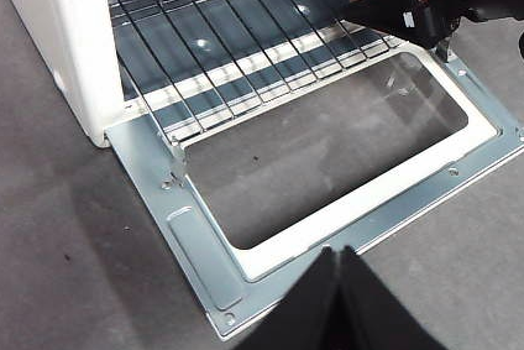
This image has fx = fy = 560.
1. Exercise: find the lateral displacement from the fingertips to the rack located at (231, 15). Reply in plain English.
The left-right offset of the rack located at (231, 15) with respect to the end effector is 3.7 inches left.
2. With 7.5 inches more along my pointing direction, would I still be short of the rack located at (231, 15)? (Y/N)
Y
